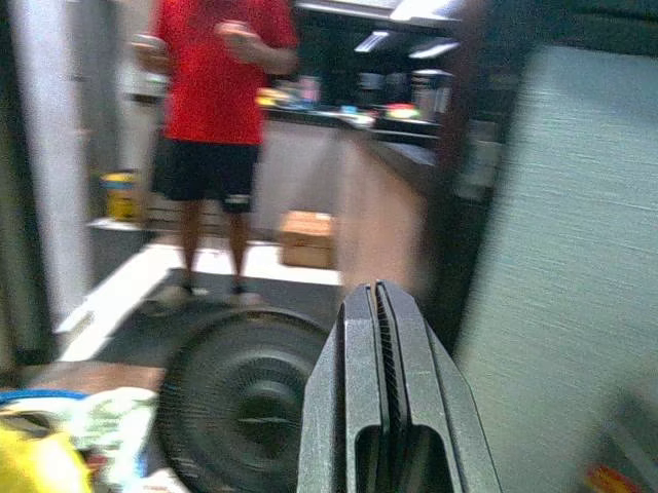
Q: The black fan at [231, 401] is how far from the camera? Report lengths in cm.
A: 59.5 cm.
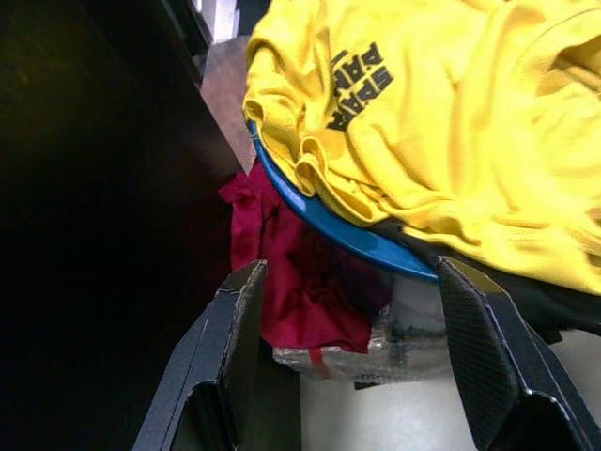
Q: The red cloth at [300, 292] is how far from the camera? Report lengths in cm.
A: 44.8 cm.
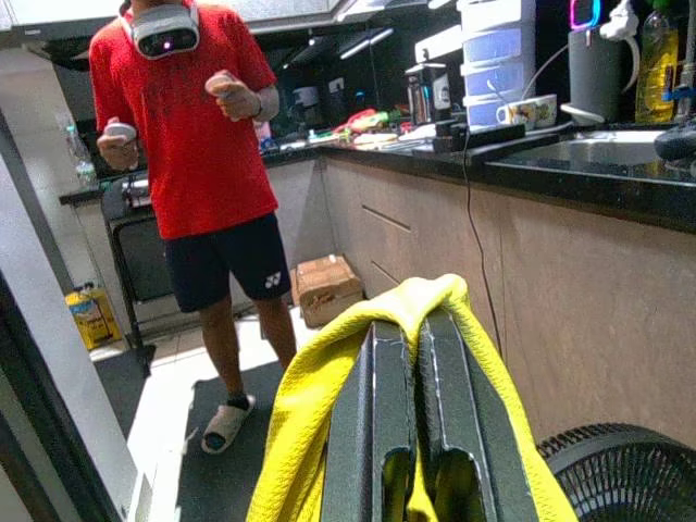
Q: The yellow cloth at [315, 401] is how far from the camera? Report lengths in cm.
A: 10.2 cm.
